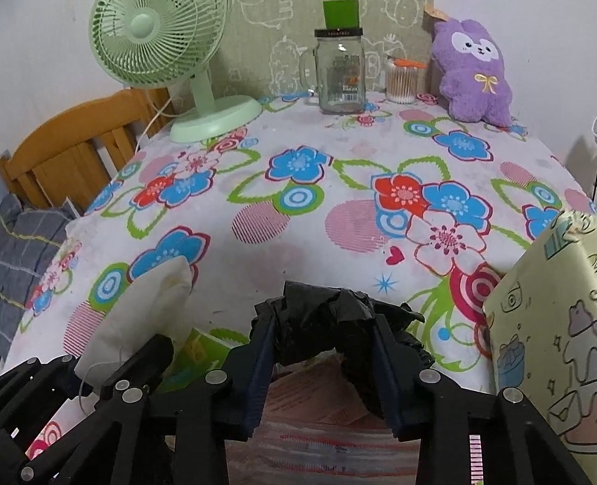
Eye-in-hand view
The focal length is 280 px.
i need the depth for the spot at pixel 436,205
(A) 23.8 cm
(B) 49.2 cm
A
Distance, the spot at pixel 223,158 to the spot at pixel 490,37?
(A) 92.8 cm
(B) 167.4 cm
(C) 51.4 cm
(D) 302.1 cm
C
Please tell me the depth of the spot at pixel 214,215 as seen from the camera.
(A) 27.1 cm
(B) 17.0 cm
A
